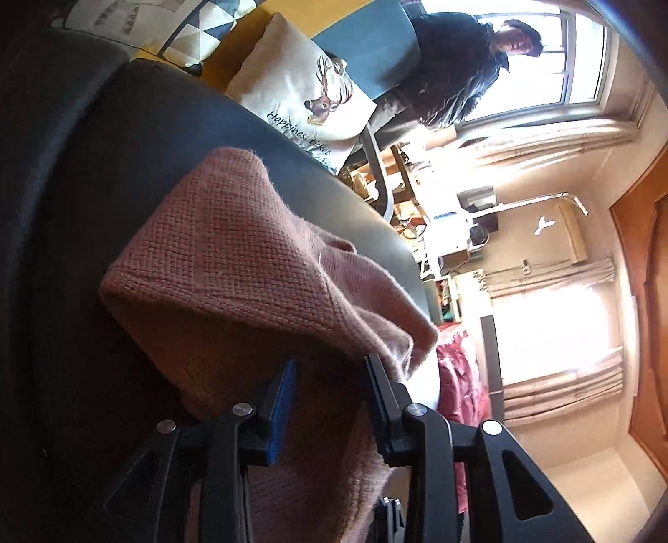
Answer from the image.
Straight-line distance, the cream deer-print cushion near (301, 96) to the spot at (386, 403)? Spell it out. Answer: Twenty-seven inches.
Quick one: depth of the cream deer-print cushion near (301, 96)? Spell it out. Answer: Twenty inches.
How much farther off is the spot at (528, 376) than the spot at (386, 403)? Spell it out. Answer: Eighty-three inches.
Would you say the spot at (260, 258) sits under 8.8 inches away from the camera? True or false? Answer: True.
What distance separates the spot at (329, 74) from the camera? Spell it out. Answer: Twenty inches.
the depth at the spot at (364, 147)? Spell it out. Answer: Thirty-one inches.
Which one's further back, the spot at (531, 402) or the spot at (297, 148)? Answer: The spot at (531, 402).
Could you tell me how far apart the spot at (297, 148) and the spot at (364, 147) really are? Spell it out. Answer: Twenty-three inches.
